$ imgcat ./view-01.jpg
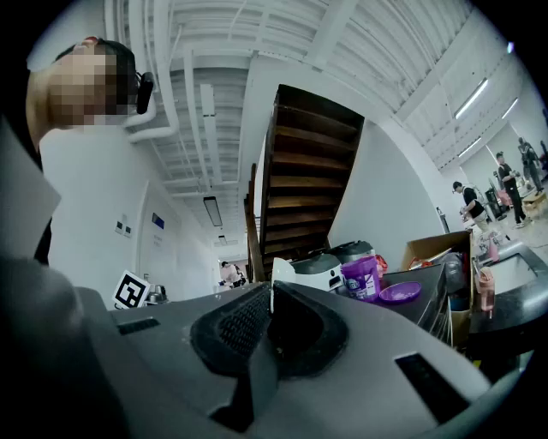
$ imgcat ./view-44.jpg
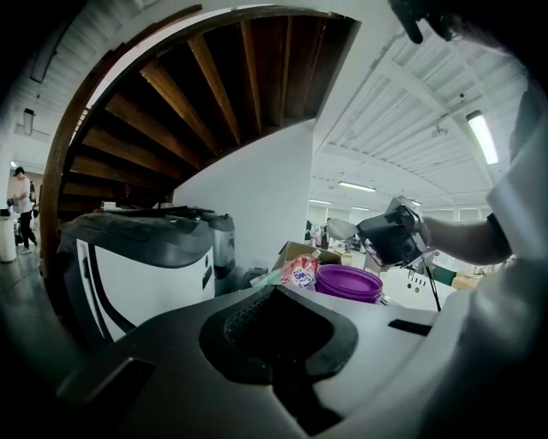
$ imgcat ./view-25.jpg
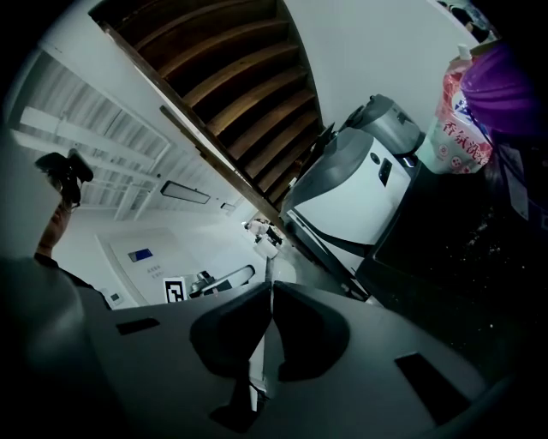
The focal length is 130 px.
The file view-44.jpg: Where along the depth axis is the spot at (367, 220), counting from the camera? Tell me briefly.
0.22 m.

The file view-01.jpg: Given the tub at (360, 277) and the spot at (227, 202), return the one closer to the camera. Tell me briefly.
The tub at (360, 277).

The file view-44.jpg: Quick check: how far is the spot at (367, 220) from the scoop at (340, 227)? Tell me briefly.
About 0.06 m.

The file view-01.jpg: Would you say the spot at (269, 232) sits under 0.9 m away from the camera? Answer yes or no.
No.

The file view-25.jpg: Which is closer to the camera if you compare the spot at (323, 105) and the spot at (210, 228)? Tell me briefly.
The closer one is the spot at (323, 105).

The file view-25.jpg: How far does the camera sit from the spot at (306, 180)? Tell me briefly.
Around 0.48 m.

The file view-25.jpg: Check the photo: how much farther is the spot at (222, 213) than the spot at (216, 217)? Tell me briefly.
by 0.65 m

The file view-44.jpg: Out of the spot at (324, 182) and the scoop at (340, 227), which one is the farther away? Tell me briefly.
The spot at (324, 182) is further away.

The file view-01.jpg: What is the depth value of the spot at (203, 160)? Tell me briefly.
Depth: 1.30 m.

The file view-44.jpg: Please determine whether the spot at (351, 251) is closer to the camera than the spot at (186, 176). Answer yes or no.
No.

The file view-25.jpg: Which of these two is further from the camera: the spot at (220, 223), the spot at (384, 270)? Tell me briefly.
The spot at (220, 223), by depth.

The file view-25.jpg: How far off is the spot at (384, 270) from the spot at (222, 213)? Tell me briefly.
Around 4.93 m, point to point.

